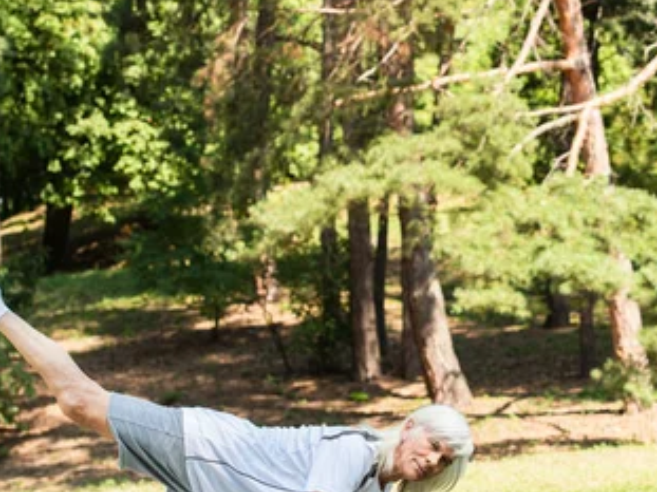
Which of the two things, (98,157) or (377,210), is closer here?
(377,210)

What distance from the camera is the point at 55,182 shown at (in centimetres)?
3695

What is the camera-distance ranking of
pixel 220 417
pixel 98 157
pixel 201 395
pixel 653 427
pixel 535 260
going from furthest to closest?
pixel 98 157
pixel 201 395
pixel 653 427
pixel 535 260
pixel 220 417

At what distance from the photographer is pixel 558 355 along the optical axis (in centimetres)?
2840

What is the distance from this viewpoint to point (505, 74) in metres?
19.6

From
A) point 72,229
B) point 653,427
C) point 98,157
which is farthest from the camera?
point 72,229

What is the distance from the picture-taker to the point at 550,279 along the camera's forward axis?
64.6 ft

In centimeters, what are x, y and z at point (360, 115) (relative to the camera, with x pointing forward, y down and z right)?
(2041, -180, 44)

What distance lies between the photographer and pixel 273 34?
22.7 meters

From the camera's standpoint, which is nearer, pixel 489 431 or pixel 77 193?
pixel 489 431

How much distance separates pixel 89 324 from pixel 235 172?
14.3 m

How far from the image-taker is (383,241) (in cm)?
2767

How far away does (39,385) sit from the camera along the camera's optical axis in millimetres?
28179

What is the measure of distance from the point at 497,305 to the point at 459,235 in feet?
3.13

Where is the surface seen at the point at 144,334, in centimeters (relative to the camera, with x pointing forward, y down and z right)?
(3411, 204, -421)

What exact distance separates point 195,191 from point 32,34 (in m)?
8.21

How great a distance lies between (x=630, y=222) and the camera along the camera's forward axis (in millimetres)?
18553

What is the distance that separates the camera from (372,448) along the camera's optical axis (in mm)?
6507

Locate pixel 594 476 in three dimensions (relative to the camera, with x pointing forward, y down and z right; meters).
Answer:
(16.24, 2.57, 2.97)

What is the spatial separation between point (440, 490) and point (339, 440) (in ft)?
1.66

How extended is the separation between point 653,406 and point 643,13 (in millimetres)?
8356

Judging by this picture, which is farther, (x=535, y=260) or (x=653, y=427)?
(x=653, y=427)

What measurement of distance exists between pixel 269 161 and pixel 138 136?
47.8ft
